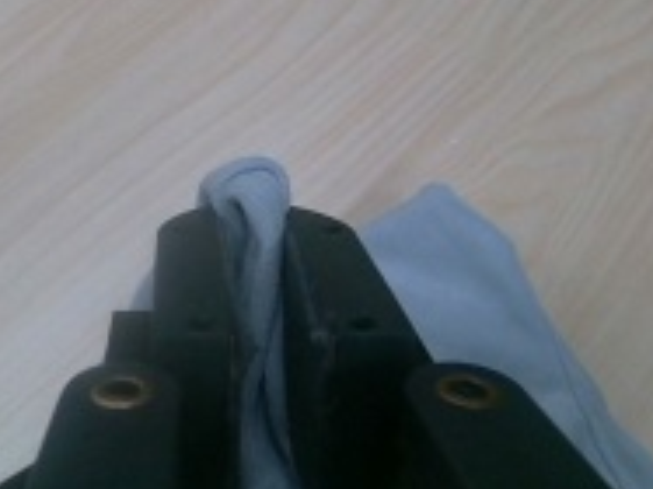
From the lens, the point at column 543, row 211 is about 0.33 m away.
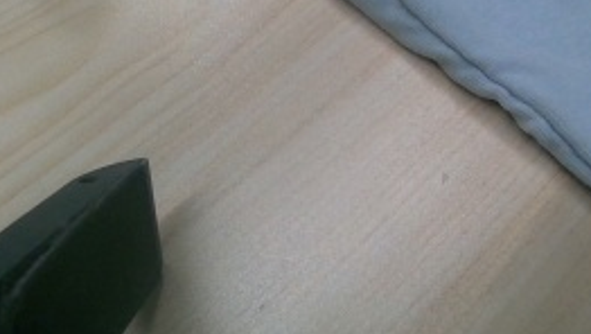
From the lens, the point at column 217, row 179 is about 0.11 m away.
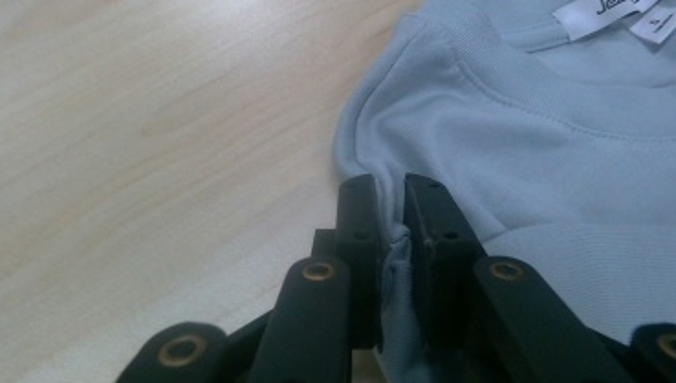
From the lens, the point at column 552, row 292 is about 0.07 m away.
